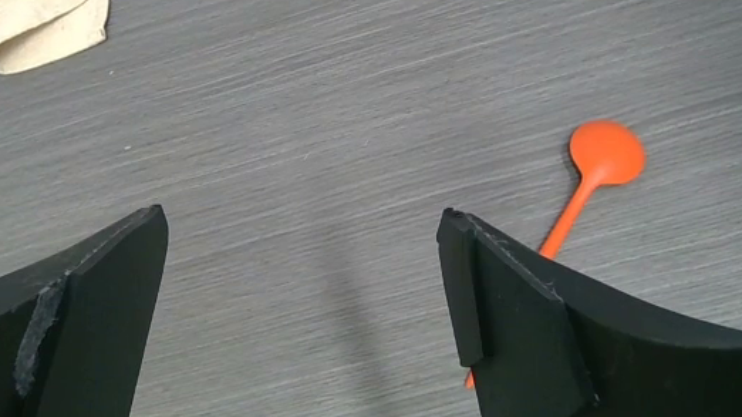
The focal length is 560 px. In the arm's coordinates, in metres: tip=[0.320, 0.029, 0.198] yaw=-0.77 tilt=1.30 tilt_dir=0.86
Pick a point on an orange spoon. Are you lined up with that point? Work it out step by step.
Orange spoon: pixel (606, 152)
Spot straight below the gripper: (370, 321)
Gap right in the picture: about 0.137 m
Gap up in the picture: about 0.088 m
Picture right, in the arm's axes = (cos(yaw), sin(yaw)) = (cos(-0.77), sin(-0.77)) = (0.718, -0.696)
Picture up, in the arm's axes = (-sin(yaw), cos(yaw)) = (0.696, 0.718)
Move = gap right * picture right + gap up * picture up = 0.137 * (0.718, -0.696) + 0.088 * (0.696, 0.718) = (0.160, -0.032) m
Target = tip + move = (0.320, 0.029) + (0.160, -0.032) = (0.480, -0.003) m
Length of the move = sqrt(0.160^2 + (-0.032)^2) = 0.163 m
Lined up (within 0.02 m)? 0.163 >= 0.02, so no
